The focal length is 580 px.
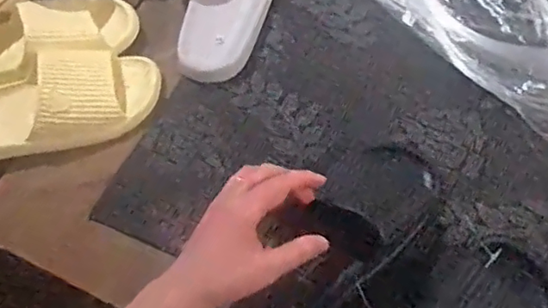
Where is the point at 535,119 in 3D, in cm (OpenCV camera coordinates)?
(27.5, -3.7, 60.9)

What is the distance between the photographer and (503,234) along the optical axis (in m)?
0.538

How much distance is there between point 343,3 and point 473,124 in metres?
0.225

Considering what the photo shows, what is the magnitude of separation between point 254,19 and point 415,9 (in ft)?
0.646

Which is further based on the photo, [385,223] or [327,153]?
[327,153]

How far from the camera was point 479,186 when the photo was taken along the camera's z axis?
57.4cm

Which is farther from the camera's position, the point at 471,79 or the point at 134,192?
the point at 471,79

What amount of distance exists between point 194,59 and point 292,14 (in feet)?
0.465

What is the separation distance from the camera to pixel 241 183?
18.83 inches

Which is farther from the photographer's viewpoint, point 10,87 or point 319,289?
point 10,87

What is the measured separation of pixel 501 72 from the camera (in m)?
0.639

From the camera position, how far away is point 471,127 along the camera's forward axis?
24.37 inches

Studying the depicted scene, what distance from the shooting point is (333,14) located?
71.2 centimetres

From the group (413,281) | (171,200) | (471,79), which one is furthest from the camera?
(471,79)

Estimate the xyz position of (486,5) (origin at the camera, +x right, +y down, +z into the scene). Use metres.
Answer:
(0.259, -0.181, 0.690)

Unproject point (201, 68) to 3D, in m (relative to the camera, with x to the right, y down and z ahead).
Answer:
(-0.085, -0.100, 0.663)

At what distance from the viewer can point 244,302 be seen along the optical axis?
50.6 centimetres

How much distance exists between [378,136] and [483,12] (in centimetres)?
22.0

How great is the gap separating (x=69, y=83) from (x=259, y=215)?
289mm

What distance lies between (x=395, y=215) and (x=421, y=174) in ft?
0.210

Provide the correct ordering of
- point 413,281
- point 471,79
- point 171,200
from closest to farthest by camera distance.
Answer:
point 413,281
point 171,200
point 471,79

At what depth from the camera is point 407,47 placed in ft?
2.224

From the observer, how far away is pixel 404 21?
68.8 cm
